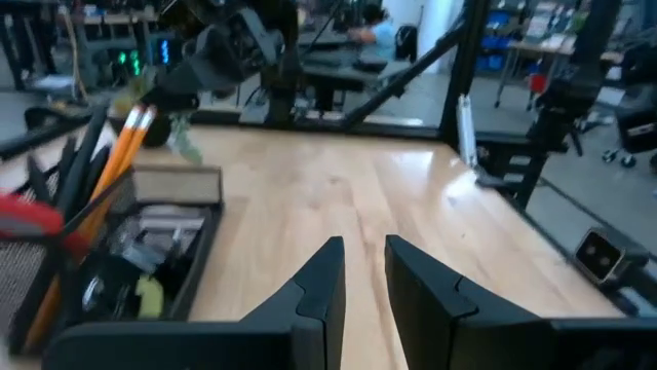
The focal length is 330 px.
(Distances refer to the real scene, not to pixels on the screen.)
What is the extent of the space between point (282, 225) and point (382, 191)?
0.168 m

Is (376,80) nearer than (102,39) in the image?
Yes

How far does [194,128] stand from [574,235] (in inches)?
91.21

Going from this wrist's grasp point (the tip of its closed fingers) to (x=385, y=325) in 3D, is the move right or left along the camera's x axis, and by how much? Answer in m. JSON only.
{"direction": "right", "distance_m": 0.034}

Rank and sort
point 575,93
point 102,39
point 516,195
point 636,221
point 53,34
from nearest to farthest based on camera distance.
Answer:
point 575,93 → point 516,195 → point 636,221 → point 53,34 → point 102,39

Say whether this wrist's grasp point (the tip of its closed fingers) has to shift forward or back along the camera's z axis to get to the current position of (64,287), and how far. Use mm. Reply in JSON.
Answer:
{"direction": "forward", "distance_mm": 93}

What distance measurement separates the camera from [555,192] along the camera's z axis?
261.7 centimetres

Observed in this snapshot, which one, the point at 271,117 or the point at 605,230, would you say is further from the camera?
the point at 271,117

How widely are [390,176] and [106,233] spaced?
15.61 inches

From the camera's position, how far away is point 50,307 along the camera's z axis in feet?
0.704

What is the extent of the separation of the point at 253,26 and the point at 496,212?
386 millimetres

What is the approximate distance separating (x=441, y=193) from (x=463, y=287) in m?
0.446

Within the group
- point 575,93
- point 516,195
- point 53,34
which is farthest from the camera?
point 53,34

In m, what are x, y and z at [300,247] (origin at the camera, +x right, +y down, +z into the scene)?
(-0.032, 0.061, 0.350)

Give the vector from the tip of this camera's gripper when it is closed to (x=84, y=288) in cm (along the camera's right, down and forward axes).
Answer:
(-17.1, 4.6, 10.5)

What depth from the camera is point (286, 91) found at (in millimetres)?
674

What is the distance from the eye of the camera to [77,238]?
203mm

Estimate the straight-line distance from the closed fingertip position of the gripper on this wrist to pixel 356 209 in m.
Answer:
0.321

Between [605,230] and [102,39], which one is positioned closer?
[605,230]

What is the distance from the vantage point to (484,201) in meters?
0.483

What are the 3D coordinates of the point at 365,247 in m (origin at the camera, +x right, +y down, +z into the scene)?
(0.038, 0.063, 0.360)

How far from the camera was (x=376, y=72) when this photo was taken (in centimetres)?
111.6

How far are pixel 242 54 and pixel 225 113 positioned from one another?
0.403 m

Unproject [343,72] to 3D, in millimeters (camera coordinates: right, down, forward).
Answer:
(41, -390, 1116)

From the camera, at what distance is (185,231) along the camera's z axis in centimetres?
30.4

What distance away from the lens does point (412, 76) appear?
2.154 ft

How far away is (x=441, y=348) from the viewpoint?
64mm
